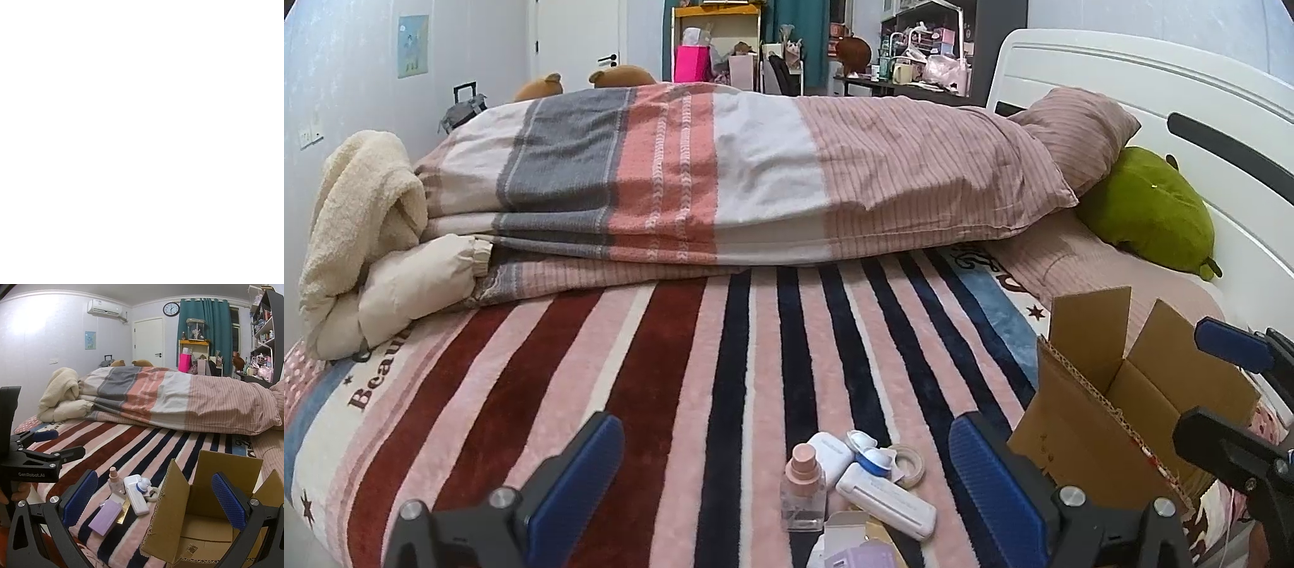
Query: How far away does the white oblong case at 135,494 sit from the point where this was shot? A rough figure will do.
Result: Its depth is about 30 centimeters.
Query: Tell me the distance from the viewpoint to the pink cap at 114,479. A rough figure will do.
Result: It's roughly 31 centimeters from the lens.
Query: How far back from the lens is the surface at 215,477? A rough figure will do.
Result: Roughly 10 centimeters.
